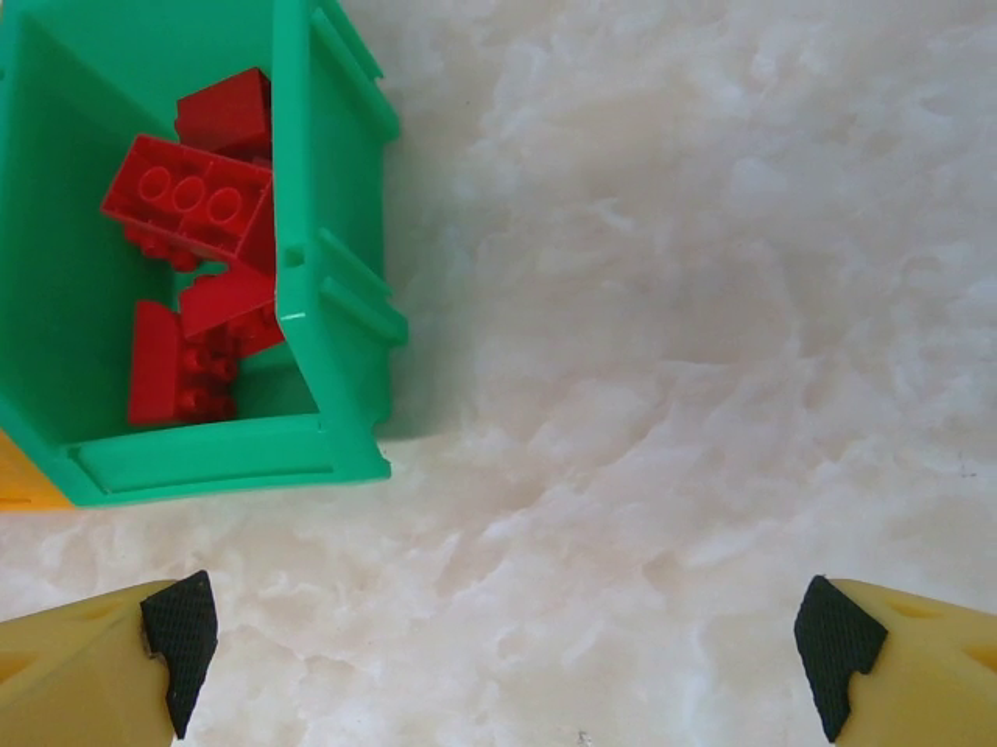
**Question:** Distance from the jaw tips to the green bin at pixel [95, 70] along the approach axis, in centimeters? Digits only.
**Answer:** 20.0

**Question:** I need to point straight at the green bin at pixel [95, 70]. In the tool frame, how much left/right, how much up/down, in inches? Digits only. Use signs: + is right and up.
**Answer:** (-6.2, 3.1)

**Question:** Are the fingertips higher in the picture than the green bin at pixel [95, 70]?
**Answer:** no

